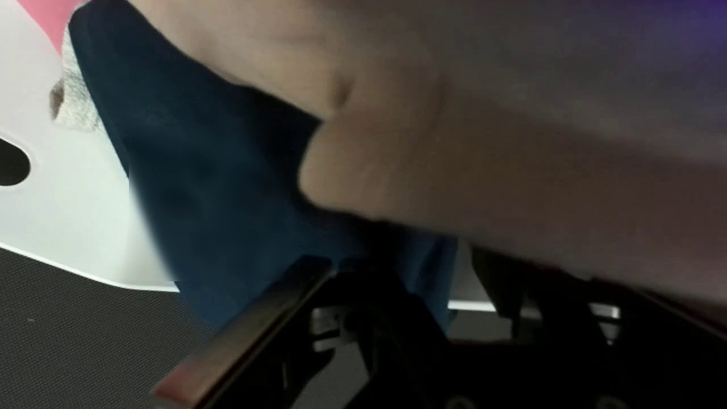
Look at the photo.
Which sits further from the lens, the surface at column 45, row 221 or the surface at column 335, row 184? Answer in JSON.
=> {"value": "surface at column 45, row 221"}
Which is closer: the surface at column 78, row 145, the surface at column 76, row 115? Answer in JSON.
=> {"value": "surface at column 76, row 115"}
what's the real distance the surface at column 78, row 145 to the surface at column 92, row 267
Measure in centimeters. Answer in JSON.
=> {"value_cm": 9.4}
